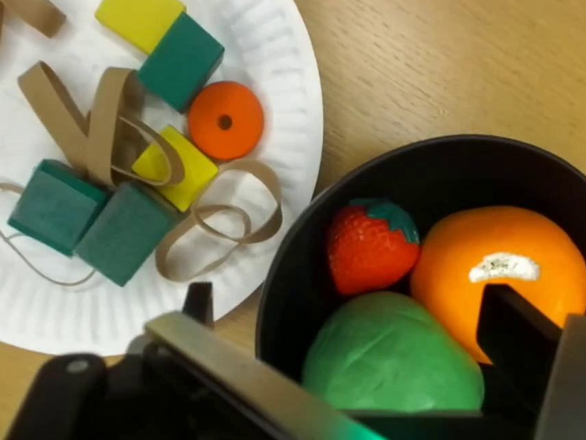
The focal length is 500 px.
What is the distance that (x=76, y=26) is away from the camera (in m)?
0.232

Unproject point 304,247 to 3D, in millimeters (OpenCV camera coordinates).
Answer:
(5, 13, 233)

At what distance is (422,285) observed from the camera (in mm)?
231

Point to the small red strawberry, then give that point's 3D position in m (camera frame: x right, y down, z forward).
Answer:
[370,250], at (0.034, 0.014, 0.225)

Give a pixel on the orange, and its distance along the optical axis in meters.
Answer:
(537,247), 0.216 meters

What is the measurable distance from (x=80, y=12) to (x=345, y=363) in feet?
0.656

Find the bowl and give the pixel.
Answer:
[471, 153]

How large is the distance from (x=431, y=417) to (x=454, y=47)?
214 mm

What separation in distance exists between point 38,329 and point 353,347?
0.157m

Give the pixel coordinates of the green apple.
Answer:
(392, 357)

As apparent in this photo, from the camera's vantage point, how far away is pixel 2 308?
9.36 inches

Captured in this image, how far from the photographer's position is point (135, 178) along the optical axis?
0.229 meters

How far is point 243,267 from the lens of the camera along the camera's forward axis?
256 millimetres

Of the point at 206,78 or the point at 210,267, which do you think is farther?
the point at 210,267

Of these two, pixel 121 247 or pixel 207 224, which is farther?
pixel 207 224

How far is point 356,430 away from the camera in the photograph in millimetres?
77

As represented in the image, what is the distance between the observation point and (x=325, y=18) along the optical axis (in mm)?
250

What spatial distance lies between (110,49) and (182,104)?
5.3cm

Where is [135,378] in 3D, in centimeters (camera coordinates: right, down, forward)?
(-3.4, 3.4, 10.5)

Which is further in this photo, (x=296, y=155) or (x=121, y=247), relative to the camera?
(x=296, y=155)

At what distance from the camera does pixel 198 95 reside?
0.774 ft
